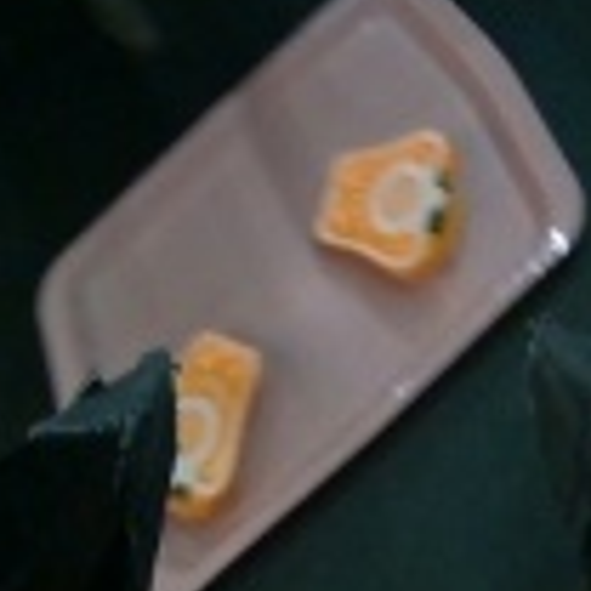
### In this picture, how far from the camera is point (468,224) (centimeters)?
about 34.5 cm

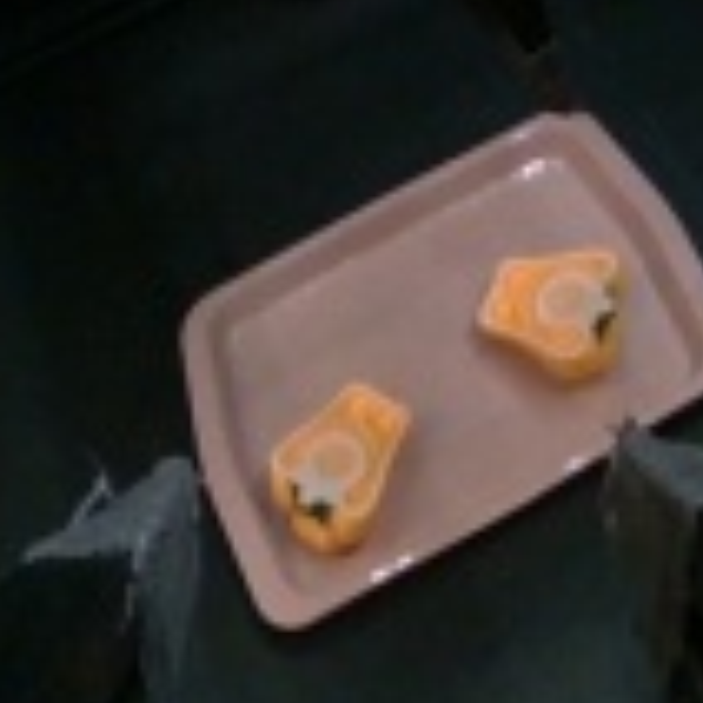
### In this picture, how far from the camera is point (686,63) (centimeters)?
about 52.0 cm

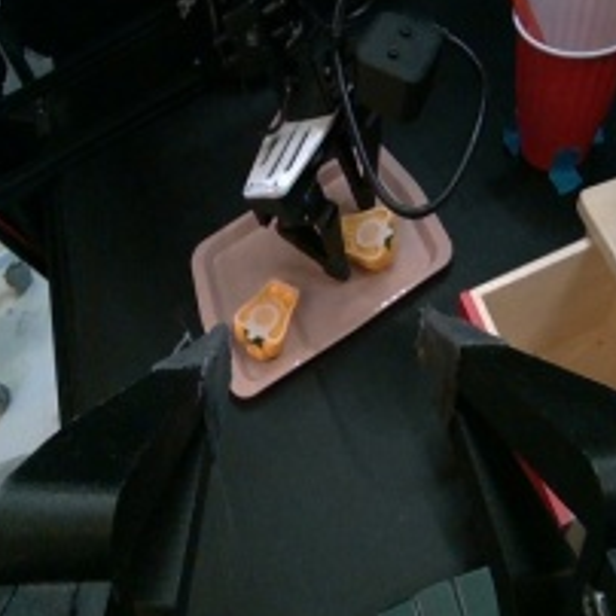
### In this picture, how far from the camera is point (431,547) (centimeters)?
about 30.6 cm

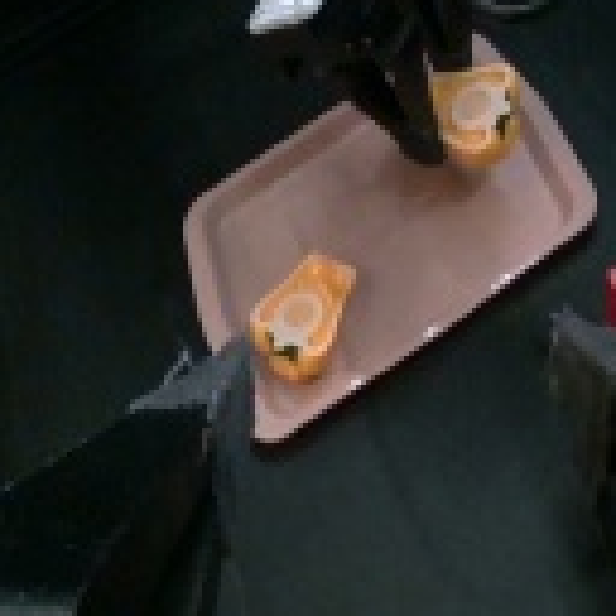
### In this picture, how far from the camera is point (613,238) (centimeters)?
about 38.4 cm

